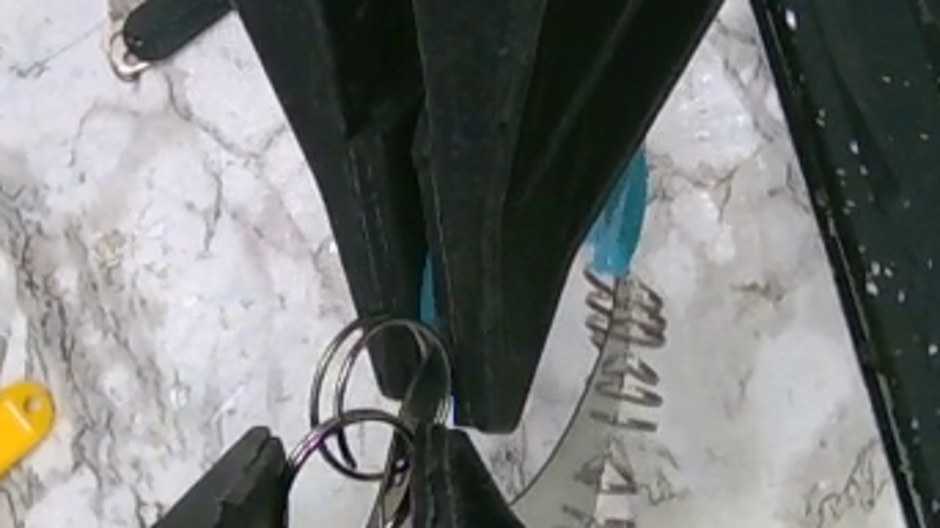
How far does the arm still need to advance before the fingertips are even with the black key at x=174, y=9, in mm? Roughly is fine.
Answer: 247 mm
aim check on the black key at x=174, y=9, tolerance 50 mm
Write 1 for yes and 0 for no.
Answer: 0
